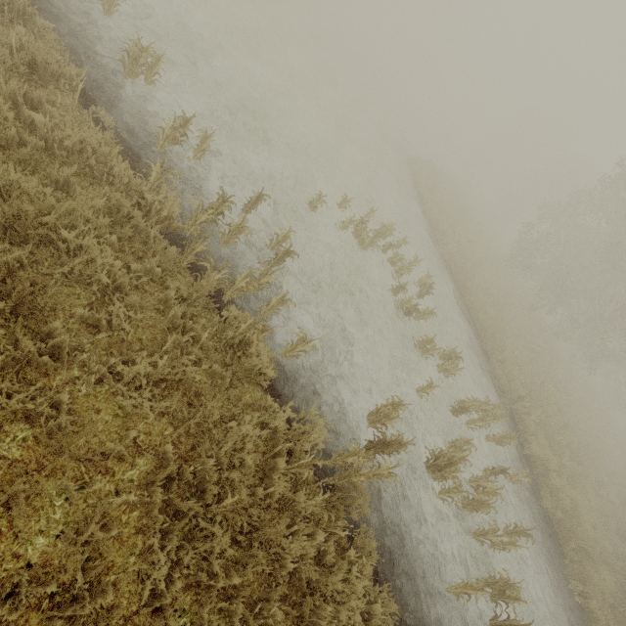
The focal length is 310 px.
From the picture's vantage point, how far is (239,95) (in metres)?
9.18

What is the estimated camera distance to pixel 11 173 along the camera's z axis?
310 cm

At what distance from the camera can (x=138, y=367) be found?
3.09 metres

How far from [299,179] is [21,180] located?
726 centimetres

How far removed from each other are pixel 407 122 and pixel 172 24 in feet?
99.3

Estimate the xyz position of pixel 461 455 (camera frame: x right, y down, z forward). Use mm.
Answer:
(3292, 3161, 6953)

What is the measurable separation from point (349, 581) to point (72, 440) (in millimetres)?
3575

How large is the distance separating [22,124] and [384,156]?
17476 millimetres

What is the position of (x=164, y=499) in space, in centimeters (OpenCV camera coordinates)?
(-150, 189, 317)

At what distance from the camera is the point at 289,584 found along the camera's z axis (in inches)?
143

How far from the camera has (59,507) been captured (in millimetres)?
2652

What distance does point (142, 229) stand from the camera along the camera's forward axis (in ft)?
14.2

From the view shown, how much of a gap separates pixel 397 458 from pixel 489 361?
932 cm

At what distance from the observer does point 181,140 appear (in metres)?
5.67

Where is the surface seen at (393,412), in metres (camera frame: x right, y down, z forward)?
(1.47, 1.81, 5.69)

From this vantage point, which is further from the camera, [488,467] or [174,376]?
[488,467]

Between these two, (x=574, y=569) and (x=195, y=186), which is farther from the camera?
(x=574, y=569)

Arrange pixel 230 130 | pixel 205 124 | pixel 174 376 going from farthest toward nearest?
1. pixel 230 130
2. pixel 205 124
3. pixel 174 376

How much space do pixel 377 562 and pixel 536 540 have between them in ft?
23.5

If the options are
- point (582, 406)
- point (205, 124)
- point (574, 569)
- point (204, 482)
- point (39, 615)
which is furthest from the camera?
point (582, 406)

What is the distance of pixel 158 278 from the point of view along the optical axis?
165 inches

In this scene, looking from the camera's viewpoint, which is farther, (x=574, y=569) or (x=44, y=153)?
(x=574, y=569)
